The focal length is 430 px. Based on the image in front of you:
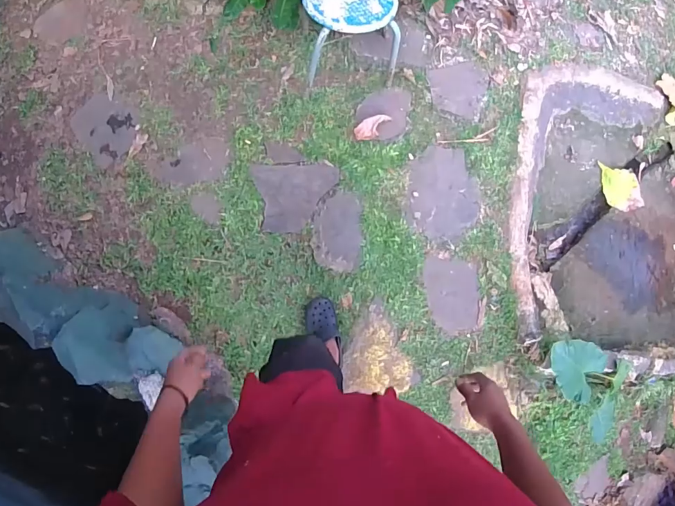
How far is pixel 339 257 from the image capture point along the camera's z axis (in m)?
1.57

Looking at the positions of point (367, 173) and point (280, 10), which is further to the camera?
point (367, 173)

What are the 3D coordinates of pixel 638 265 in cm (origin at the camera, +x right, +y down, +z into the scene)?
(153.7, 8.7, 177.5)

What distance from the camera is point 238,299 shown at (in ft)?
5.03

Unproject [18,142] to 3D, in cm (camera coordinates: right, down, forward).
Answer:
(-148.6, -48.8, 151.0)

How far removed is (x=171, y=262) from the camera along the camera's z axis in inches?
60.22

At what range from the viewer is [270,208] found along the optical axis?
156.9cm

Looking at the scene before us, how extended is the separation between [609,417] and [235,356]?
153.5 cm

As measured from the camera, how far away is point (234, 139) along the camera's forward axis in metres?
1.60

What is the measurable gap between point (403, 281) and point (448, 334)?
0.27 metres

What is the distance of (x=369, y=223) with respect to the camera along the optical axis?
5.220ft

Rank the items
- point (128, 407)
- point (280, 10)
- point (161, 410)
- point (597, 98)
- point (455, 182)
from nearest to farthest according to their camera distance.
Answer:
1. point (161, 410)
2. point (280, 10)
3. point (128, 407)
4. point (455, 182)
5. point (597, 98)

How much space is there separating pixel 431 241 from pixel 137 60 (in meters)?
1.51

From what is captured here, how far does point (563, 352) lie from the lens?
1304mm

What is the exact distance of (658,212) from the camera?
188.2 centimetres

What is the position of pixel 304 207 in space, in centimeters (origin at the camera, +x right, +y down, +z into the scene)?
(-12.3, -16.8, 158.1)

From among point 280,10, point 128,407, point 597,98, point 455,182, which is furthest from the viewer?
point 597,98

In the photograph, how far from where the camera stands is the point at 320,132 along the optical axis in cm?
163.2

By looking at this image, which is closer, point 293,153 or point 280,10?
point 280,10

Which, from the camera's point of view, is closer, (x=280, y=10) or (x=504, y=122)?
(x=280, y=10)

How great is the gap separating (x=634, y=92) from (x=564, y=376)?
1.61 metres

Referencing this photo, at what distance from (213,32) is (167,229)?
3.000 feet

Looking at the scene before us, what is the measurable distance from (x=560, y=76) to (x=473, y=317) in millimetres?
1231
